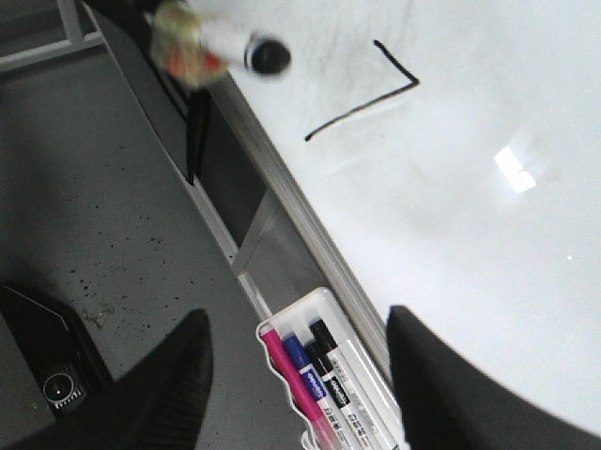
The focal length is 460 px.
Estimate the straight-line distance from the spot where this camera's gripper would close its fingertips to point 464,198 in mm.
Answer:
184

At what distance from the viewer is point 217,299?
1.092 meters

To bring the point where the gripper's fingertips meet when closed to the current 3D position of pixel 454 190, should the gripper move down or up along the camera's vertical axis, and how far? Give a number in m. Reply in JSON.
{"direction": "up", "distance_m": 0.046}

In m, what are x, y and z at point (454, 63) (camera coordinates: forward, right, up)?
(0.264, 0.086, 0.087)

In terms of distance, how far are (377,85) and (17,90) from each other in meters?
1.185

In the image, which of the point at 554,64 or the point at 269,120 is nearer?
the point at 554,64

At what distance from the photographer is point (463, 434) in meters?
0.072

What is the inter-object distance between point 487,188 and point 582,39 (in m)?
0.087

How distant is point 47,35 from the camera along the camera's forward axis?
1189 millimetres

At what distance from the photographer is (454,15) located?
261mm

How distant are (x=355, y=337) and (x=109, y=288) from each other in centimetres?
77.4

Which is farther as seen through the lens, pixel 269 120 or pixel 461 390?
pixel 269 120

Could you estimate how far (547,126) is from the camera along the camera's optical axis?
0.804 ft

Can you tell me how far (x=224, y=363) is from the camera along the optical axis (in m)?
1.048

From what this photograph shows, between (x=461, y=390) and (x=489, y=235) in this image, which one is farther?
(x=489, y=235)

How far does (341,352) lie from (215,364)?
676 millimetres

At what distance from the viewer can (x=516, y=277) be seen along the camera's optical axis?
0.856 feet

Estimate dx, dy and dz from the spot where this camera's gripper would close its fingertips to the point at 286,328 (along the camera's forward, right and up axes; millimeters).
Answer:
(331, -18, -79)

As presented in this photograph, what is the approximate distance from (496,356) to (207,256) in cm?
92.0

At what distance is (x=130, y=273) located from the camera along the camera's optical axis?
1067 millimetres

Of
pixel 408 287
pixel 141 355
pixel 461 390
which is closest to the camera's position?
pixel 461 390

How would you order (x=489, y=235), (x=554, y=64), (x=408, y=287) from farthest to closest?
1. (x=408, y=287)
2. (x=489, y=235)
3. (x=554, y=64)

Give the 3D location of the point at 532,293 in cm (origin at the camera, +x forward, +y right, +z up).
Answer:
(25.8, 12.7, -4.4)

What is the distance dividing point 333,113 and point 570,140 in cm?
13.7

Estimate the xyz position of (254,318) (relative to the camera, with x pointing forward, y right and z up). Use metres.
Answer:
(1.099, -0.120, -0.247)

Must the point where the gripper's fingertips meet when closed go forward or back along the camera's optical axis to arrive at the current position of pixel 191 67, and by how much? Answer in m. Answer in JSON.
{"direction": "forward", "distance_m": 0.074}

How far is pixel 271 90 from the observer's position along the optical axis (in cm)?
32.5
